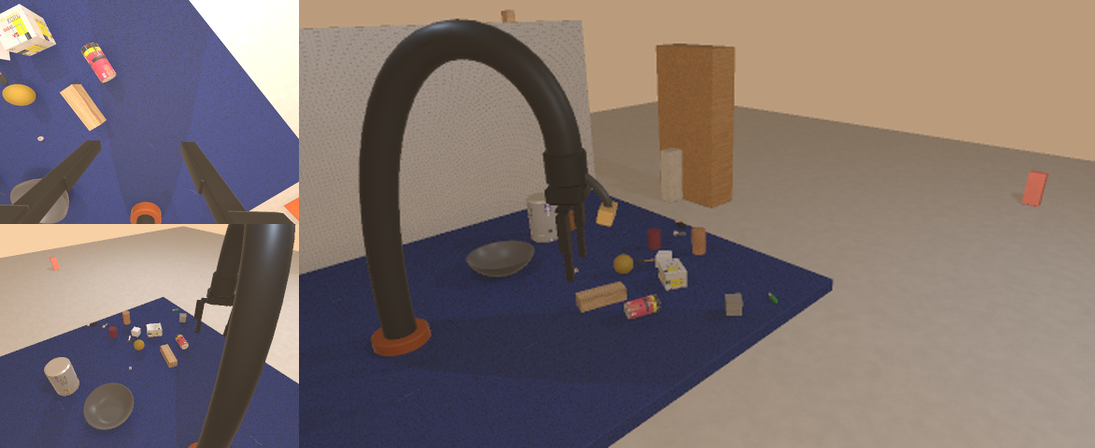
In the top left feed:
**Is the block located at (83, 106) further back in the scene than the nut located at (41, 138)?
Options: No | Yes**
No

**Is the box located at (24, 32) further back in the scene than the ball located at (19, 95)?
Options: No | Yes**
No

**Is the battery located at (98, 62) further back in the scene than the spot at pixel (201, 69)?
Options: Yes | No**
No

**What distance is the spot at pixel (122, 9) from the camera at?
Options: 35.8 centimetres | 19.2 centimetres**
19.2 centimetres

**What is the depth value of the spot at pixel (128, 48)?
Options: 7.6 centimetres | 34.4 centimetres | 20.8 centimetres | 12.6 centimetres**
20.8 centimetres

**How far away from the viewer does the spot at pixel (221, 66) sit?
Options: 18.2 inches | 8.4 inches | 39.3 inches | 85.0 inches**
8.4 inches

